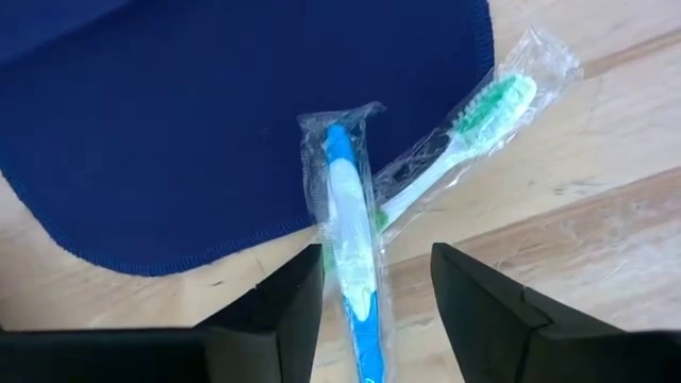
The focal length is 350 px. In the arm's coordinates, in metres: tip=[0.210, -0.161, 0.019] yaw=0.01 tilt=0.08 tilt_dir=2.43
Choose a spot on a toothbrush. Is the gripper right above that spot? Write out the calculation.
Toothbrush: at (487, 118)
Spot straight below the gripper: (374, 235)
Gap right in the image ~ 0.038 m
Gap up in the image ~ 0.041 m
Image right, in the arm's axes = (cos(yaw), sin(yaw)) = (cos(0.01), sin(0.01)) = (1.000, 0.010)
Image up, in the arm's axes = (-sin(yaw), cos(yaw)) = (-0.010, 1.000)
Move = gap right * image right + gap up * image up = 0.038 * (1.000, 0.010) + 0.041 * (-0.010, 1.000) = (0.038, 0.041) m
Goal = tip + move = (0.210, -0.161) + (0.038, 0.041) = (0.248, -0.120) m
Distance to move = sqrt(0.038**2 + 0.041**2) = 0.056 m
Lined up (within 0.02 m)? 0.056 >= 0.02, so no
